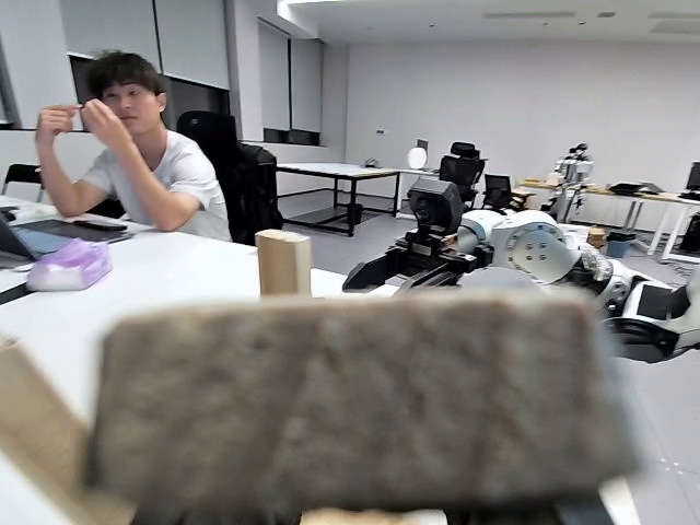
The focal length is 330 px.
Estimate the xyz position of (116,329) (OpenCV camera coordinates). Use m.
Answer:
(-0.042, 0.008, 0.058)

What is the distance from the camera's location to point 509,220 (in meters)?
0.342

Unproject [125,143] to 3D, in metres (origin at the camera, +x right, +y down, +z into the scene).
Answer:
(-0.569, -0.339, 0.805)

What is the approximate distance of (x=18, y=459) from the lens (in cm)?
10.8

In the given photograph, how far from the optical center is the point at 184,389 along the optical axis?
0.180 ft

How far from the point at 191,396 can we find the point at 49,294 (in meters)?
0.717

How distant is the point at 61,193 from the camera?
89.1 centimetres

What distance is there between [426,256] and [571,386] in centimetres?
25.0

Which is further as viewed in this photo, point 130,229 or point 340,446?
point 130,229

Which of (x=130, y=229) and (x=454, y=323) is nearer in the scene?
(x=454, y=323)

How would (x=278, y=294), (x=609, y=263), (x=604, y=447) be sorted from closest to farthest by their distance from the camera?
(x=604, y=447) < (x=278, y=294) < (x=609, y=263)

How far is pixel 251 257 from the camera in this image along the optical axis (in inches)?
31.66

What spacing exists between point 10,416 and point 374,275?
0.243m

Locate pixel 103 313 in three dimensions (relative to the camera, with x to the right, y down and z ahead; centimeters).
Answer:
(-40.3, 4.7, 52.2)

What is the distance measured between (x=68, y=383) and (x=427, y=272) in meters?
0.431

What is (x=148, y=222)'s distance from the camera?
97.5 cm

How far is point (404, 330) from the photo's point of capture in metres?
0.055

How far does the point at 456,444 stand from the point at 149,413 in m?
0.050

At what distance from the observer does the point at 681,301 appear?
30.5cm

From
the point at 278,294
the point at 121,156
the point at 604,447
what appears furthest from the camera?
the point at 121,156

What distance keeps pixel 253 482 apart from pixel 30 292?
754 mm

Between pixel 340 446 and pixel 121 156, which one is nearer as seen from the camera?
pixel 340 446

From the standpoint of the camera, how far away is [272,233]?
246 millimetres
